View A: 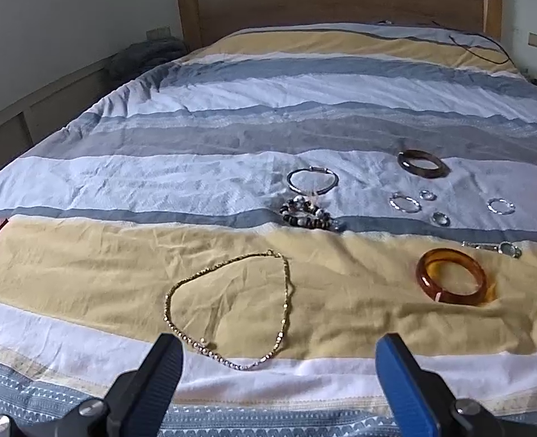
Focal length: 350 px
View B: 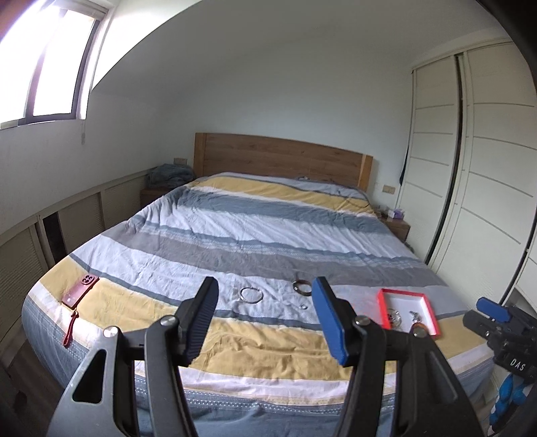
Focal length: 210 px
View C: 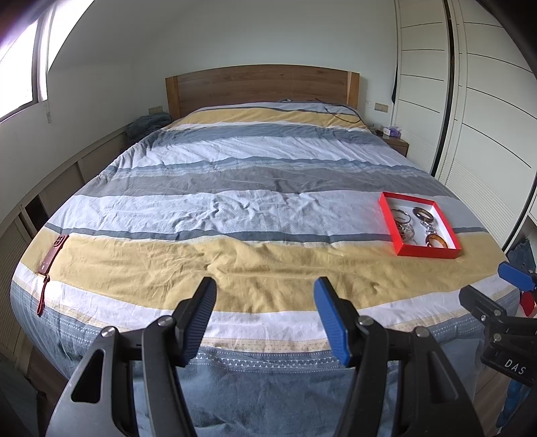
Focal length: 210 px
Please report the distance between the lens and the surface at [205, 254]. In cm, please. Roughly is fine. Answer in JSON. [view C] {"answer_cm": 39}
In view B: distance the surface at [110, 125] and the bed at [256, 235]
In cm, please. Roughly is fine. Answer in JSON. {"answer_cm": 142}
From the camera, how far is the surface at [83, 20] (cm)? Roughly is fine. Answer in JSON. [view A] {"answer_cm": 150}
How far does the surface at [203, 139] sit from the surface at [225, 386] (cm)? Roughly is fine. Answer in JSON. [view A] {"answer_cm": 50}
